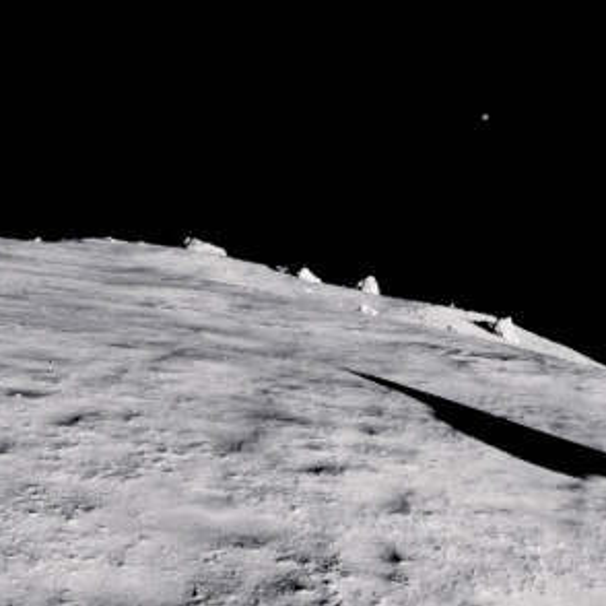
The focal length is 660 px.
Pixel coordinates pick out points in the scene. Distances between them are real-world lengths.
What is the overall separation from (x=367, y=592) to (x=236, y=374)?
714 cm

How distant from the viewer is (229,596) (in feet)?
17.0

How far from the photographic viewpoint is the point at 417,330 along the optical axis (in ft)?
88.6

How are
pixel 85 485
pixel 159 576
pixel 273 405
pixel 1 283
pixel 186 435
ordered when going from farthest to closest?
pixel 1 283, pixel 273 405, pixel 186 435, pixel 85 485, pixel 159 576

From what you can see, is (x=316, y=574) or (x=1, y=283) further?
(x=1, y=283)

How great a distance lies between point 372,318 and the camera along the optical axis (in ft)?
97.9

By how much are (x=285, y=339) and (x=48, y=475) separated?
1296cm

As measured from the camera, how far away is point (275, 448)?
885cm

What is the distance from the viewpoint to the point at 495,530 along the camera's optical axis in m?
7.89

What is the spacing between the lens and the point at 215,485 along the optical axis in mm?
7161

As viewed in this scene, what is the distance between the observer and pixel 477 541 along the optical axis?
24.5 ft

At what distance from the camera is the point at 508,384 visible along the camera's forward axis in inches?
748

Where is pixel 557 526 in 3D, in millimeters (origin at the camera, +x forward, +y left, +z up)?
(8519, -2955, -2672)

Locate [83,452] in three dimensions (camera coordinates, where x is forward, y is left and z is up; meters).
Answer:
(7.14, 2.48, -1.68)

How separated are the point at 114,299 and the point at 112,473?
1294 cm

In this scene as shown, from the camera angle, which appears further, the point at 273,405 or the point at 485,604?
the point at 273,405

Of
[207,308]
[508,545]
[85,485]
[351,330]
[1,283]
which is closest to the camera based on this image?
[85,485]

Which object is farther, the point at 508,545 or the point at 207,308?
the point at 207,308

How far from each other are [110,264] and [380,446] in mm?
32872

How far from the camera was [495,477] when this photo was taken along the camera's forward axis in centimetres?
992

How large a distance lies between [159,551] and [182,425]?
11.0ft

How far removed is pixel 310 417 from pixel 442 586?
4710mm

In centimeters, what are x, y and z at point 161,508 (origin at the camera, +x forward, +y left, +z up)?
(631, 140, -199)
